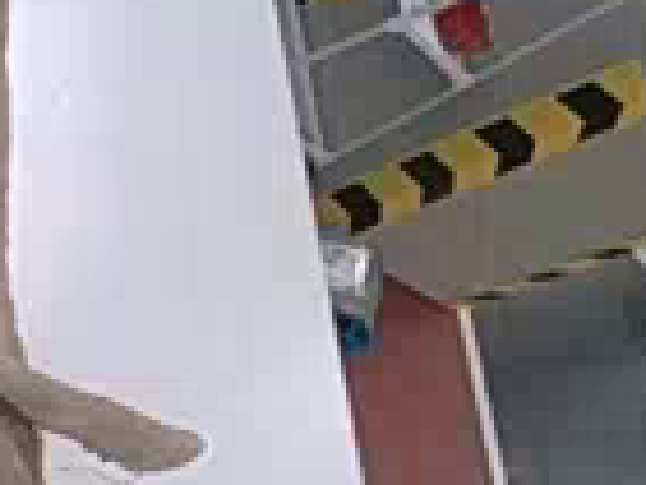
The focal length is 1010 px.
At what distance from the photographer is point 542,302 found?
13.476 feet

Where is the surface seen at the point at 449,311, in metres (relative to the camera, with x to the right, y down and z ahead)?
(0.381, 0.218, 3.121)

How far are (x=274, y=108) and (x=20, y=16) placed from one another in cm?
18.3

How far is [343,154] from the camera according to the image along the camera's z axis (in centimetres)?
244.2

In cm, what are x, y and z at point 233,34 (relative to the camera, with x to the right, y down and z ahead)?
(-4.9, -10.9, 54.3)

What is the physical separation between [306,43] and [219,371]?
2279 mm

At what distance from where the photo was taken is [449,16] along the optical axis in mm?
2140

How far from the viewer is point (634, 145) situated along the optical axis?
2298 mm

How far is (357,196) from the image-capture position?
2419mm

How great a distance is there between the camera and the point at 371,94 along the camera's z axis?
2458mm

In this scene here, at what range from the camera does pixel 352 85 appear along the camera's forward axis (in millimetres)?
2503

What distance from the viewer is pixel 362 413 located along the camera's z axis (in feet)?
7.73

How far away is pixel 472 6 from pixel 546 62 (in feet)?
0.71

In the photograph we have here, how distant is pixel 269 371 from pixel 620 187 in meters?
2.14

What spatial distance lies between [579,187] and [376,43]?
592 mm

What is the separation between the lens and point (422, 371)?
2.77 metres

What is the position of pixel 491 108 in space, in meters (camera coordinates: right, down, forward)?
(0.363, -0.289, 2.282)
